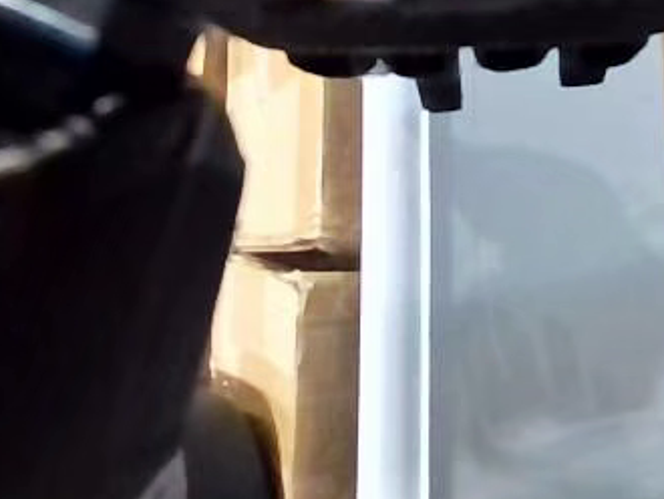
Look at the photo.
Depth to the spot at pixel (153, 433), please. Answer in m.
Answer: The camera is 0.069 m from the spot at pixel (153, 433).
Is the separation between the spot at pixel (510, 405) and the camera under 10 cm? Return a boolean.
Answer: false
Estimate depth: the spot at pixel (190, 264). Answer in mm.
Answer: 64 mm or so.
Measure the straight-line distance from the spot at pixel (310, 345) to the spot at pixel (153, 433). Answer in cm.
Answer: Best guess: 21.4 cm.
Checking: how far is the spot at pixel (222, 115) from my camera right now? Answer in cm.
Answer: About 6.5 cm.
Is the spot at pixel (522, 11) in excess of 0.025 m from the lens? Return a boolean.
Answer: true
